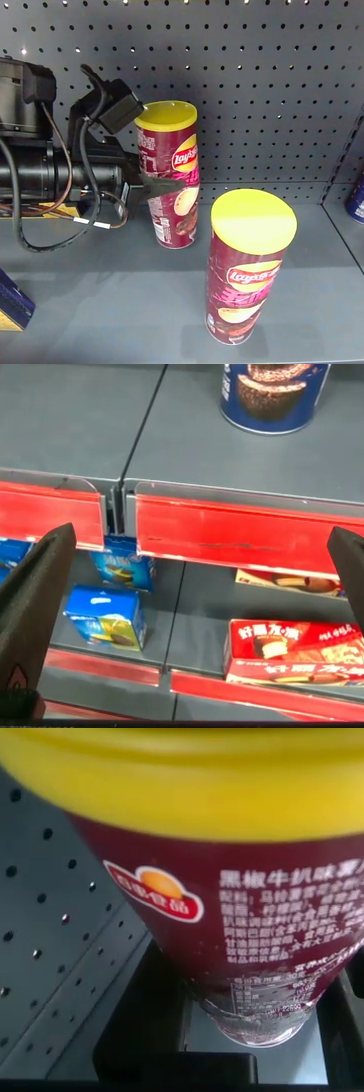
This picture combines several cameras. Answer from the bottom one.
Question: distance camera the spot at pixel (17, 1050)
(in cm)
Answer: ~23.2 cm

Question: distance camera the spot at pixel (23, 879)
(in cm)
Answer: ~18.2 cm

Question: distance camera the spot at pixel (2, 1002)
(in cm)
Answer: ~20.5 cm

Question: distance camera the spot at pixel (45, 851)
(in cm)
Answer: ~18.5 cm

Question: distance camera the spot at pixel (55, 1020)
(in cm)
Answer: ~24.7 cm

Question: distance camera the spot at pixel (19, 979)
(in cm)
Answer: ~20.8 cm

